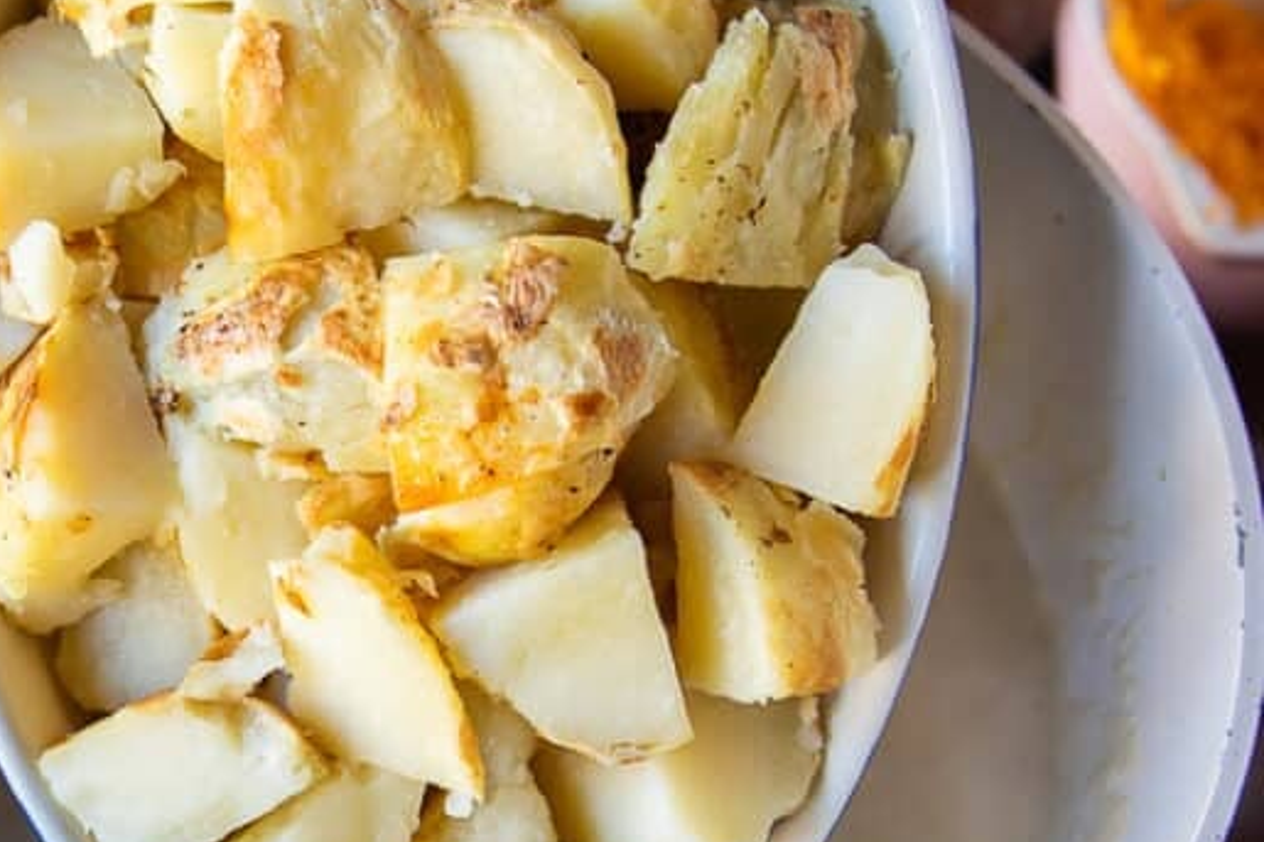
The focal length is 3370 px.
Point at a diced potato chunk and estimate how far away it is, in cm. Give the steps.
Pixel: (65, 470)
Edges: (30, 629), (99, 303)
Size in pixels = √((99 − 30)² + (629 − 303)²) = 333 px
True size ≈ 5.5 cm
Distance from the camera = focal length × true size ÷ size in pixels = 3370 × 5.5 ÷ 333 = 55.7 cm
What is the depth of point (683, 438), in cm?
56.6
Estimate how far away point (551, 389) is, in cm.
53.3
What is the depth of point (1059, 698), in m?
0.666
